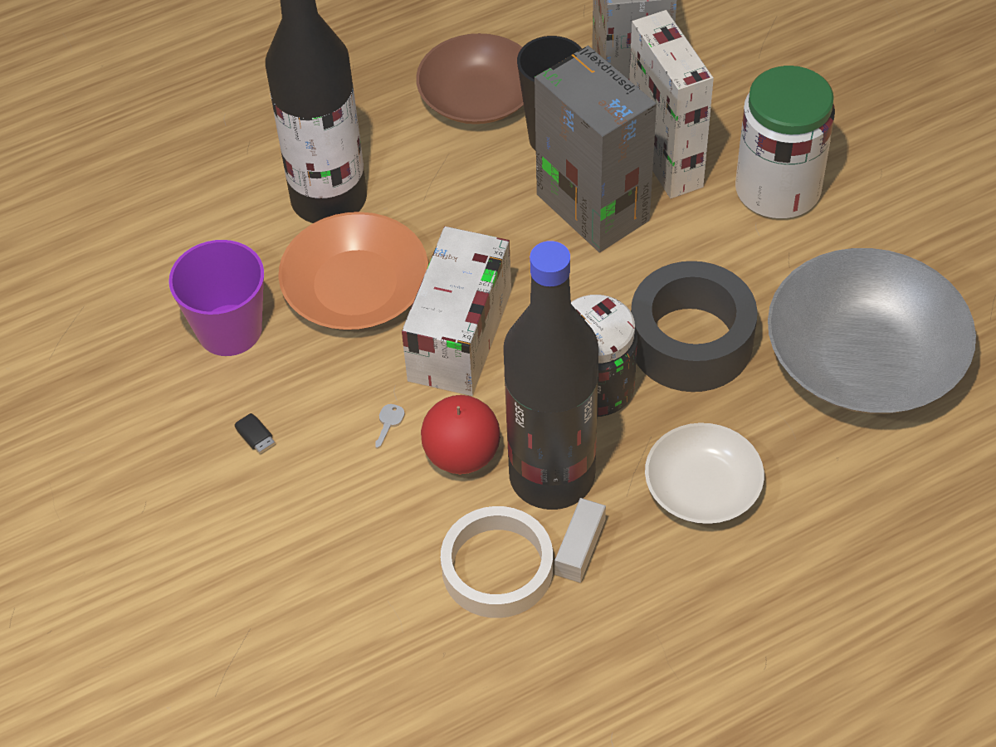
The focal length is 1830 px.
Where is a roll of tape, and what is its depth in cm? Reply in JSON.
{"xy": [494, 522], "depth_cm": 156.5}
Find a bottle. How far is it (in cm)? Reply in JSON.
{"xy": [551, 389], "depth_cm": 143.7}
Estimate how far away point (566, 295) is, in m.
1.39
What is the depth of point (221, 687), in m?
1.50
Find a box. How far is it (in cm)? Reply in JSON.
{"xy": [457, 310], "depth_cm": 161.6}
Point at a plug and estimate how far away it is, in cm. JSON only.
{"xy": [255, 433], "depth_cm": 162.9}
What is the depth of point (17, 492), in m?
1.61
